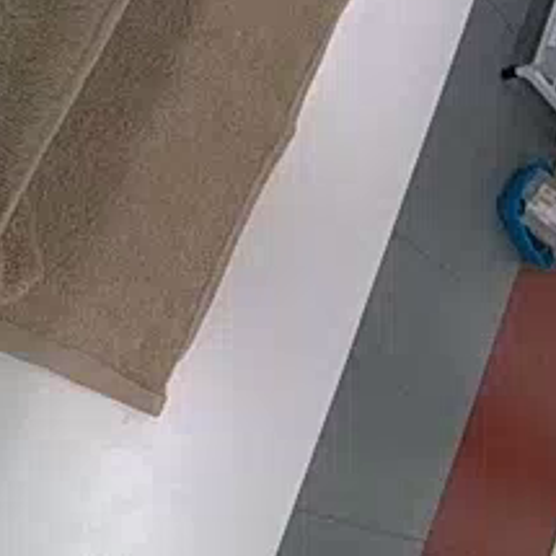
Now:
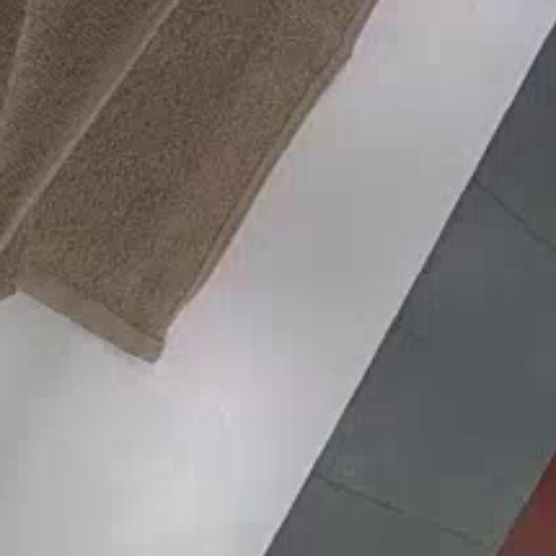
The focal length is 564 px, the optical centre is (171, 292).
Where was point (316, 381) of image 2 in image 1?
[294, 413]
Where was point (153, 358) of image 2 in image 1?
[158, 412]
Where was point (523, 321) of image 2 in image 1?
[419, 328]
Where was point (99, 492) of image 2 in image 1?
[120, 545]
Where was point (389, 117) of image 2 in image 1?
[329, 181]
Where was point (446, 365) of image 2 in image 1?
[359, 376]
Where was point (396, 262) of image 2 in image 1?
[346, 301]
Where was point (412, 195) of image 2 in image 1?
[353, 243]
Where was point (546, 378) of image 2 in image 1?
[444, 376]
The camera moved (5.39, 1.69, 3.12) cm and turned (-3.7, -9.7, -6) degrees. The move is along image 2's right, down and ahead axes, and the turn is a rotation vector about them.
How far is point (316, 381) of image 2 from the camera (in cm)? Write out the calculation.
Same point in image 1: (294, 413)
Lens distortion: small
Corrected for the turn = (294, 413) rotated by (3.7, 9.7, 6) degrees = (384, 398)
Disparity in x = 384 - 316 = 68 px
Pixels from centre = 384 - 171 = 213 px
Depth = (focal length * move right - pixels from centre * move ahead) / disparity = (564 * 5.39 - 213 * 3.12) / 68 = (3039.96 - 664.56) / 68 = 2375.4 / 68 = 34.9 cm
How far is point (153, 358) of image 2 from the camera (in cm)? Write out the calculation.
Same point in image 1: (158, 412)
Lens distortion: small
Corrected for the turn = (158, 412) rotated by (3.7, 9.7, 6) degrees = (243, 378)
Disparity in x = 243 - 153 = 90 px
Pixels from centre = 243 - 171 = 72 px
Depth = (focal length * move right - pixels from centre * move ahead) / disparity = (564 * 5.39 - 72 * 3.12) / 90 = (3039.96 - 224.64) / 90 = 2815.32 / 90 = 31.3 cm
